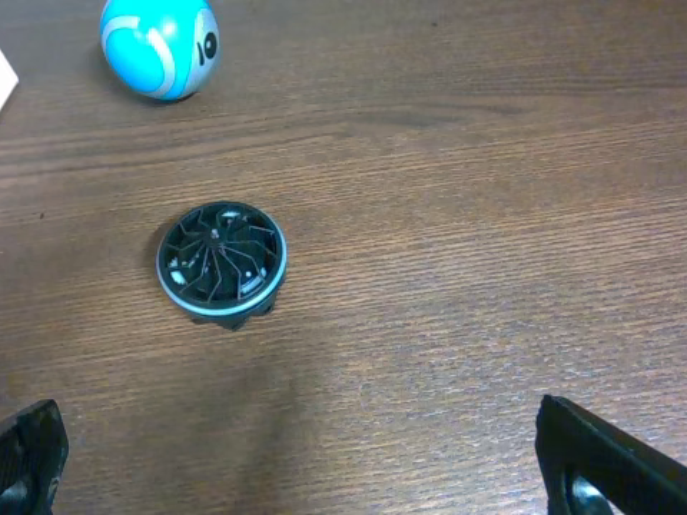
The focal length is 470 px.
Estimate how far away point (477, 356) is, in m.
0.187
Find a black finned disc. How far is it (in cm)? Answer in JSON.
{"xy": [221, 265], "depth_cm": 18.4}
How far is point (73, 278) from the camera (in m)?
0.209
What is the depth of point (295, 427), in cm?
17.5
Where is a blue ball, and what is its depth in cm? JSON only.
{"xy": [159, 33], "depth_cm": 21.9}
